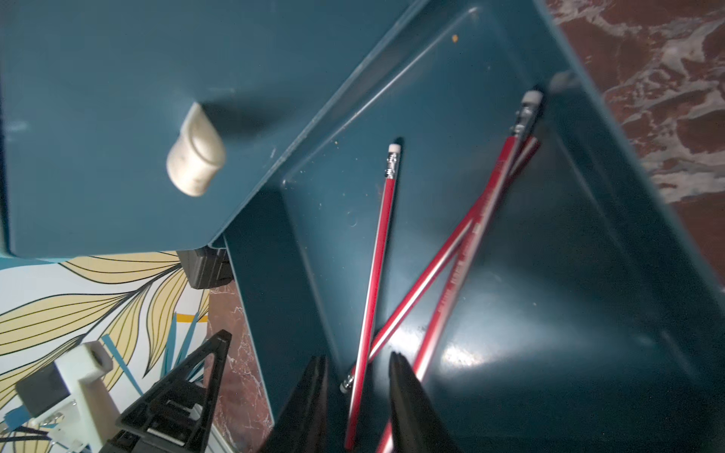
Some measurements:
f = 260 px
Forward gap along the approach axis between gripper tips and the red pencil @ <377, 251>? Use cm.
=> 7.3 centimetres
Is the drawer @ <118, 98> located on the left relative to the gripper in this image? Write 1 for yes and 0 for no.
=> 1
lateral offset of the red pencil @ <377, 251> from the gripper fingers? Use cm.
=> 1.2 centimetres to the right
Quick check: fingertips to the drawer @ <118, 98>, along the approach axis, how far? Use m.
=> 0.009 metres
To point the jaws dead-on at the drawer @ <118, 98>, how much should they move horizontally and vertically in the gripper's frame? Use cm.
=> 6.2 centimetres to the left, then 8.5 centimetres up
